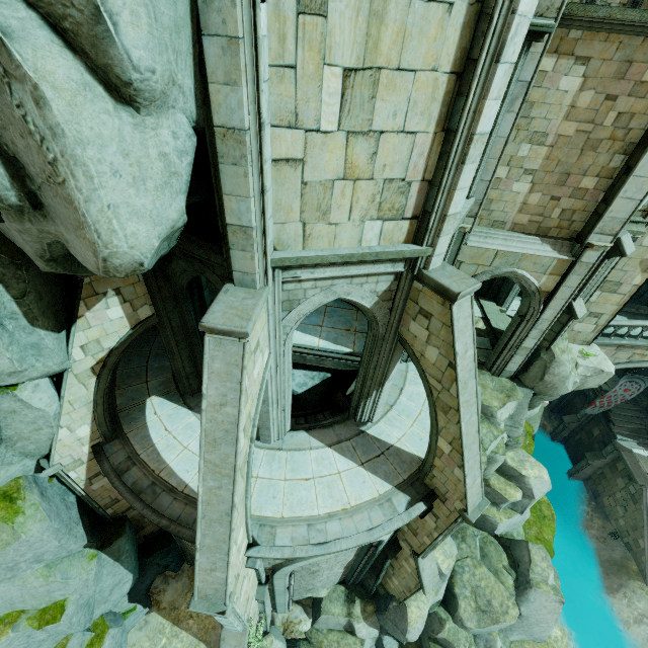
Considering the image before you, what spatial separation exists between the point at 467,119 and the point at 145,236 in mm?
5434

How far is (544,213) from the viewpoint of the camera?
33.0 ft

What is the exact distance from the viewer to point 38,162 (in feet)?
12.5

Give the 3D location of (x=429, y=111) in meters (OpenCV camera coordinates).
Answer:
(1.77, -3.56, 5.43)

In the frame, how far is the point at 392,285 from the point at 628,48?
7.63 meters

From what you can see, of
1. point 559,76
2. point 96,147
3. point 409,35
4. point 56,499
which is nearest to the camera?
point 96,147

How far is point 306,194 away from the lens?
5840 millimetres

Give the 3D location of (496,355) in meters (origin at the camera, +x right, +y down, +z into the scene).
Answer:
(7.32, 1.35, 13.73)

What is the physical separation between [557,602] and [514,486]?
5.93 meters

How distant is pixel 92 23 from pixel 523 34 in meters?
5.68

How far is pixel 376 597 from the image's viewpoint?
17.3 meters

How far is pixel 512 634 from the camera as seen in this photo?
60.2 ft

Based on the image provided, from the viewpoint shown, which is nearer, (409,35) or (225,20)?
(225,20)

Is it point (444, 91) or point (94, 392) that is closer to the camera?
point (444, 91)

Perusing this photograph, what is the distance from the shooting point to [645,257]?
15305 mm

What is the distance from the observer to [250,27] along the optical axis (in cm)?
390

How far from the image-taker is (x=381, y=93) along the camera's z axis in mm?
5074

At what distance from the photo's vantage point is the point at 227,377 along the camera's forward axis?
5.93m

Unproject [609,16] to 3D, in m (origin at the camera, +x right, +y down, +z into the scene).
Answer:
(6.17, -6.65, 7.02)

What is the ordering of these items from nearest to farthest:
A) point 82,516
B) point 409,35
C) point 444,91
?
point 409,35 → point 444,91 → point 82,516

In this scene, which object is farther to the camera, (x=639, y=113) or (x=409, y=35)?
(x=639, y=113)

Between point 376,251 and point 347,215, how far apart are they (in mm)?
943

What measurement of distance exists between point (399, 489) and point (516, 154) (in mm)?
10471
